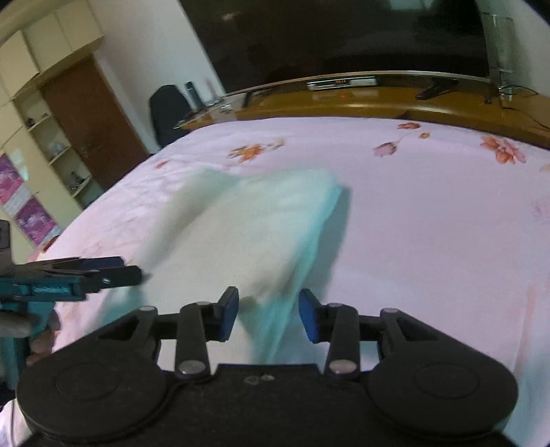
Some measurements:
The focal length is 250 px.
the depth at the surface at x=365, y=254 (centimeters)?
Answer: It's about 19.9 centimeters away.
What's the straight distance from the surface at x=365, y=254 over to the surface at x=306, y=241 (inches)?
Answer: The distance is about 2.0 inches.
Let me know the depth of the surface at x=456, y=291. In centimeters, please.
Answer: The surface at x=456, y=291 sits about 14.4 centimeters away.
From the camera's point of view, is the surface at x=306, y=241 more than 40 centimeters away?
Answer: No
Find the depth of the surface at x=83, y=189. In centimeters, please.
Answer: Roughly 234.4 centimeters from the viewpoint.
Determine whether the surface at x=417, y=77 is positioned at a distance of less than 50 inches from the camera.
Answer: Yes
